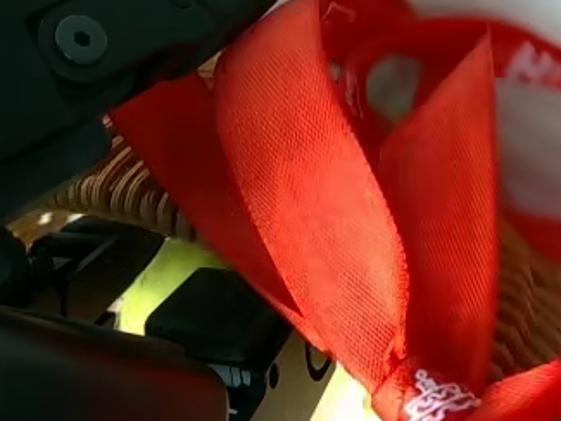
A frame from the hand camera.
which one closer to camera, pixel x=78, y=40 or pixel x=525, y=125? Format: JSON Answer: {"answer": "pixel x=78, y=40"}
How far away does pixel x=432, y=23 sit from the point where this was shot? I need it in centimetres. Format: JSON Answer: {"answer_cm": 15.2}
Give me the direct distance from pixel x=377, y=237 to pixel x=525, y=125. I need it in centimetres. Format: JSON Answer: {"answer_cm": 8.3}
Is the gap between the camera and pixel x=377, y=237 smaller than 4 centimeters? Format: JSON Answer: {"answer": false}
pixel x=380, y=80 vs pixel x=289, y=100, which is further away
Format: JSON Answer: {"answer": "pixel x=380, y=80"}
